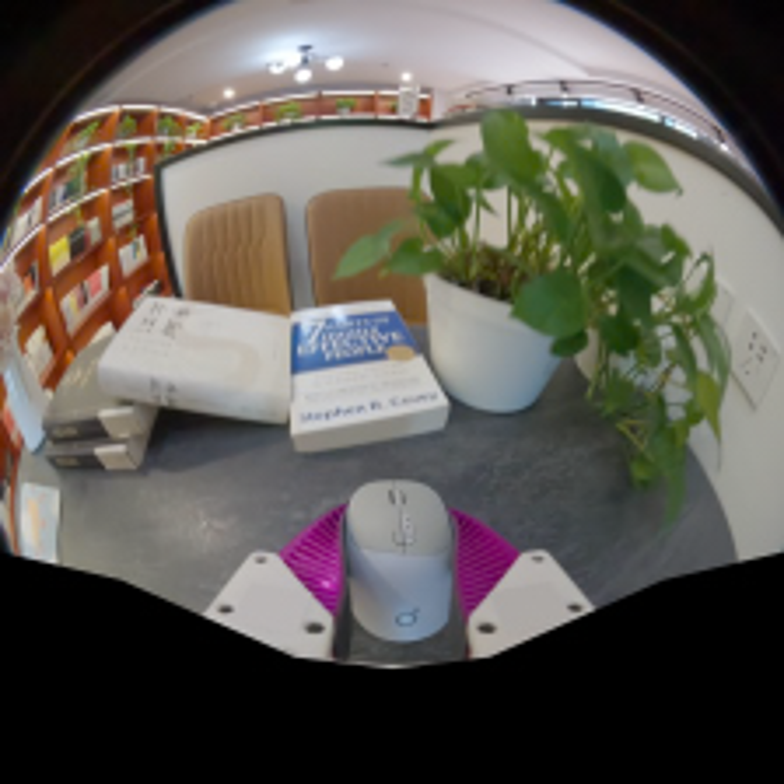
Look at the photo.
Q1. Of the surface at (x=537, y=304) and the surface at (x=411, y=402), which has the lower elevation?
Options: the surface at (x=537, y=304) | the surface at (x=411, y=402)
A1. the surface at (x=411, y=402)

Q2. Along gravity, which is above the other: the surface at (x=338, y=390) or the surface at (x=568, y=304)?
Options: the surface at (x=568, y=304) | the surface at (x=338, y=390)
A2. the surface at (x=568, y=304)

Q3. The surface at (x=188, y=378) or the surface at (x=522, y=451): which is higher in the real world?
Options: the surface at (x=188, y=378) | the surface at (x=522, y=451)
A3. the surface at (x=188, y=378)

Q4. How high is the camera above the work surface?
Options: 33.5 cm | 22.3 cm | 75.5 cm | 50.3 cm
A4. 22.3 cm

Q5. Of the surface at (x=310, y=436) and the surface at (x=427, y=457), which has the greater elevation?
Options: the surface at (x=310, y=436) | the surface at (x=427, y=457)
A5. the surface at (x=310, y=436)

